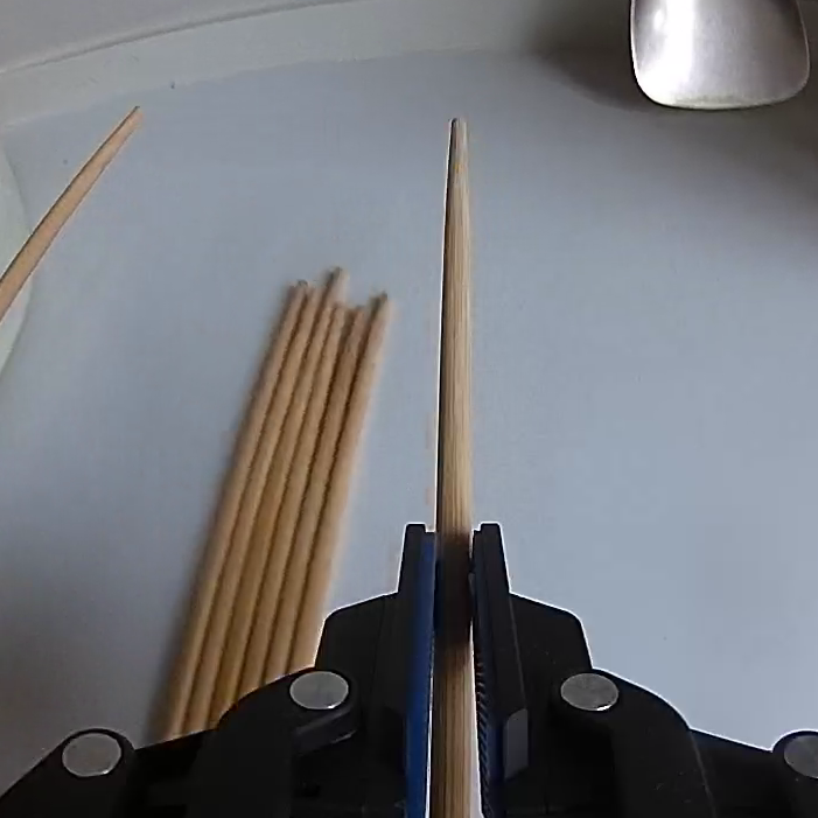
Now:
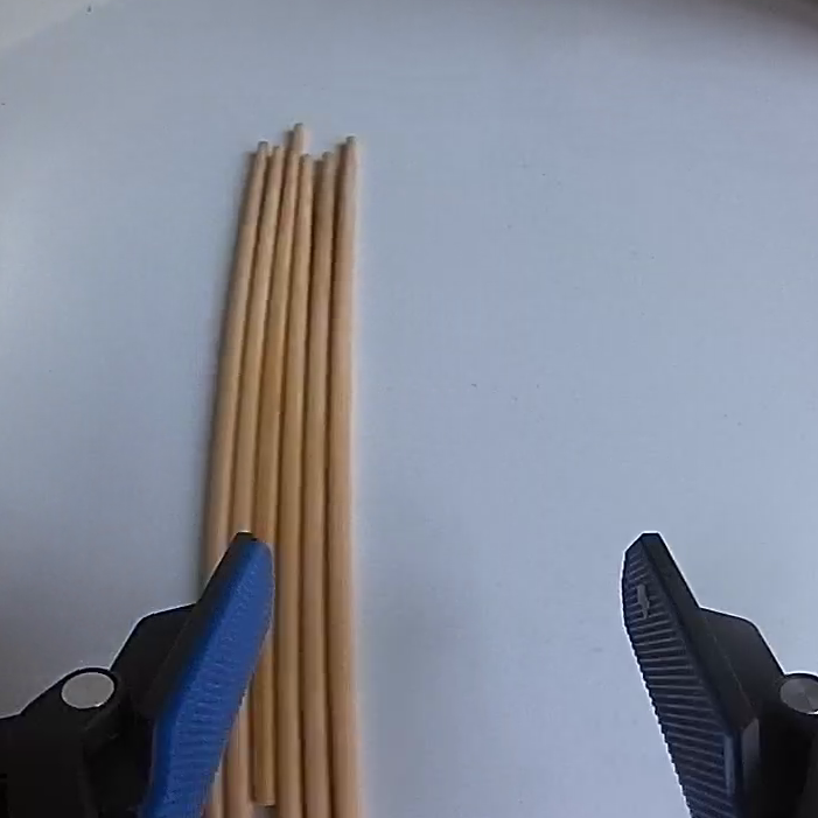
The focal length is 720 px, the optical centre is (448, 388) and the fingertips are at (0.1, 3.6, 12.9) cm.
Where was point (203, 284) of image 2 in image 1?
[220, 417]
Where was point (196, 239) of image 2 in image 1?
[224, 367]
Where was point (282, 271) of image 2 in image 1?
[295, 421]
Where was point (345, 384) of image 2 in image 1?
[329, 548]
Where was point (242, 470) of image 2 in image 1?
[221, 607]
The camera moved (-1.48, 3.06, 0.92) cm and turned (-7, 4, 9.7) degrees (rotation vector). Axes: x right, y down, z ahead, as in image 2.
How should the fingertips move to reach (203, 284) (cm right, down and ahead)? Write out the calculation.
Same point in image 1: (220, 417)
Lens distortion: too large to triangulate
Depth by eye ≈ 23.9 cm
Right of the camera ≈ -8.5 cm
Down from the camera ≈ -3.6 cm
Offset = (right, down, depth) - fingertips = (-8.5, -3.6, 23.9) - (0.1, 3.6, 12.9) = (-8.6, -7.2, 11.0) cm
If I closed now, would that point be between the fingertips? no
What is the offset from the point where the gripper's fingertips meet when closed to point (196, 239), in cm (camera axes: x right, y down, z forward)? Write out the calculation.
Same point in image 1: (224, 367)
Lens distortion: too large to triangulate
Depth by eye ≈ 25.1 cm
Right of the camera ≈ -9.3 cm
Down from the camera ≈ -5.5 cm
Offset = (right, down, depth) - fingertips = (-9.3, -5.5, 25.1) - (0.1, 3.6, 12.9) = (-9.4, -9.1, 12.2) cm
If I closed now, would that point be between the fingertips? no
